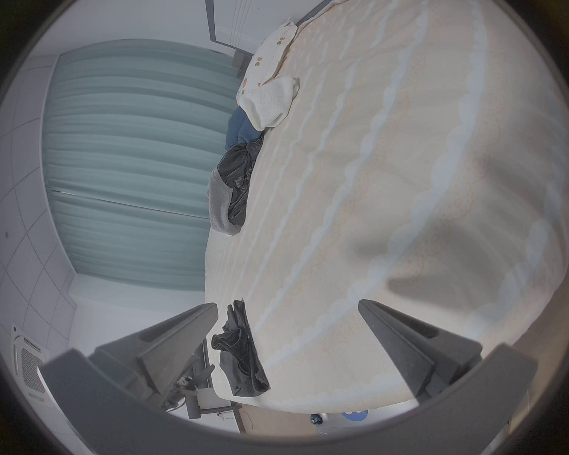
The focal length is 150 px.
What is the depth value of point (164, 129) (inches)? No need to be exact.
41 in.
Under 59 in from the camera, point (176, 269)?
No.
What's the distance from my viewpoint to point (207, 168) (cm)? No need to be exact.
143 cm.
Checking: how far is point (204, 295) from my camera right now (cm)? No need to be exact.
249 cm.
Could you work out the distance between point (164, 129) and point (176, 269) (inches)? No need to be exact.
76 in.
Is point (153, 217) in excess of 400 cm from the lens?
No.
